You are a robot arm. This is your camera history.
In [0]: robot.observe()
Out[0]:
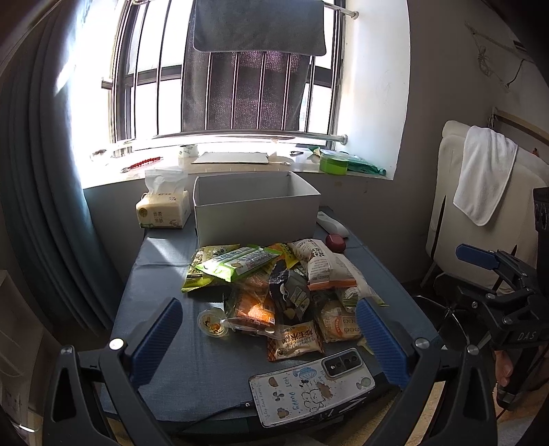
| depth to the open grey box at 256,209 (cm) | 43.0 |
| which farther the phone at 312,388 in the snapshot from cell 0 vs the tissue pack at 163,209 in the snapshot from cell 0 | tissue pack |
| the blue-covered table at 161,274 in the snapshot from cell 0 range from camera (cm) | 37.9 |
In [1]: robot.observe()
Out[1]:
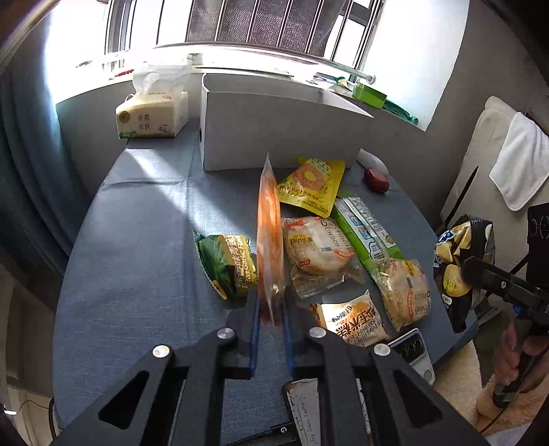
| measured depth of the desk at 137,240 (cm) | 19.3 |
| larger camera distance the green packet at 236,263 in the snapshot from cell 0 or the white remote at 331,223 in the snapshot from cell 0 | white remote |
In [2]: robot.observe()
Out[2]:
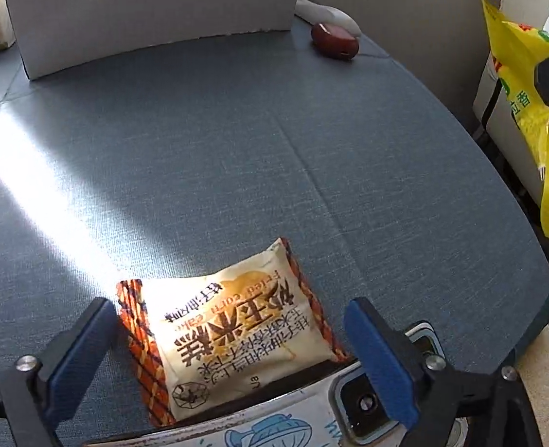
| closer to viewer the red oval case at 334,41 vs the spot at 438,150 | spot at 438,150 |
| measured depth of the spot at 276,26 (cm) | 28.2 |
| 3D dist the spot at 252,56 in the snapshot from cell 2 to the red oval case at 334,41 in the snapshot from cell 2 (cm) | 8.7 |
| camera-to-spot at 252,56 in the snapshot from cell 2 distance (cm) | 24.2 |
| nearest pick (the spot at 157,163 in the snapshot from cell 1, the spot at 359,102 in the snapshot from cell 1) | spot at 157,163 in the snapshot from cell 1 |
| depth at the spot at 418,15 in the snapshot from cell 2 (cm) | 52.9 |
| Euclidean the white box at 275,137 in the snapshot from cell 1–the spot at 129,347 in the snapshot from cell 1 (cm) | 30.7 |
